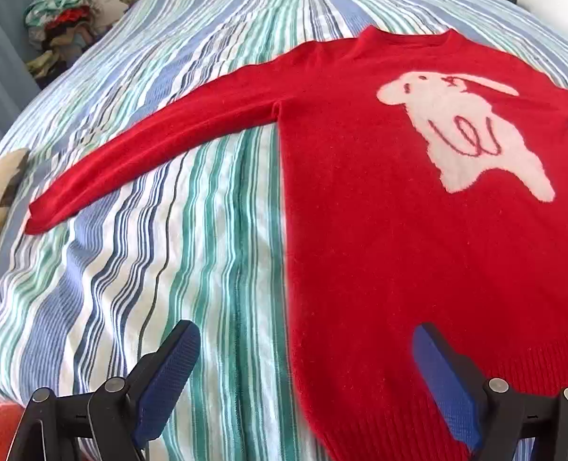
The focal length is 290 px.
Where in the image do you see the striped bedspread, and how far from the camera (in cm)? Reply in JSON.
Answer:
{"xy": [176, 263], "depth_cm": 19.4}

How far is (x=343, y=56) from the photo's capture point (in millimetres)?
311

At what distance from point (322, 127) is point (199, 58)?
0.309 metres

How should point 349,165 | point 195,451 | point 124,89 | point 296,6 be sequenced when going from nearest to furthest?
point 195,451 → point 349,165 → point 124,89 → point 296,6

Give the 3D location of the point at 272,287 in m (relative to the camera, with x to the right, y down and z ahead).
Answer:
(-0.007, 0.033, 0.166)

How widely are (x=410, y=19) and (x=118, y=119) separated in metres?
0.508

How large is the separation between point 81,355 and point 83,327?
0.070 ft

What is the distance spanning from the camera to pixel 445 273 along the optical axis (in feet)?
0.480

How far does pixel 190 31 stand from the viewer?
553mm

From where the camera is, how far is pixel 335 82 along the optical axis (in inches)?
10.69

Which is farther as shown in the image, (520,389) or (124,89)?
(124,89)

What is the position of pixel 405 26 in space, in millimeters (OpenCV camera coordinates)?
(192, -344, 364)

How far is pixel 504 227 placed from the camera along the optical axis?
0.152 meters

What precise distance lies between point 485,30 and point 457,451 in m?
0.637

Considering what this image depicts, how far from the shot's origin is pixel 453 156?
0.632 feet

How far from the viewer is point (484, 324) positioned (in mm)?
126

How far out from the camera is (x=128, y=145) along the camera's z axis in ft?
0.885

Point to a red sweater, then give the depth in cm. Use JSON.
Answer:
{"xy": [427, 234], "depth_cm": 16.2}

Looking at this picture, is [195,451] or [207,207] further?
[207,207]
